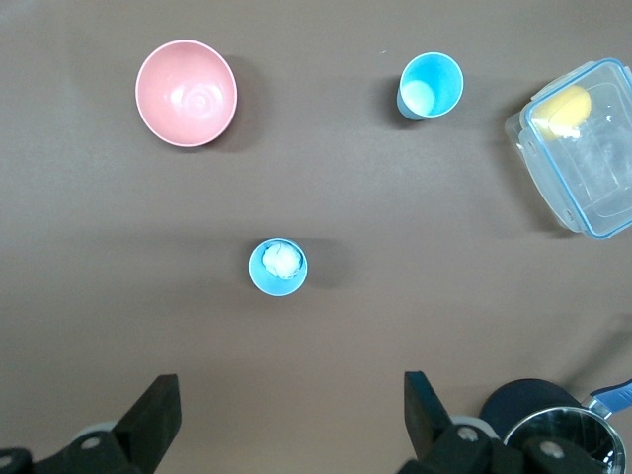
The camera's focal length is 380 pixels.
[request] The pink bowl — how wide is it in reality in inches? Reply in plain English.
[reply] The pink bowl: about 5.2 in.
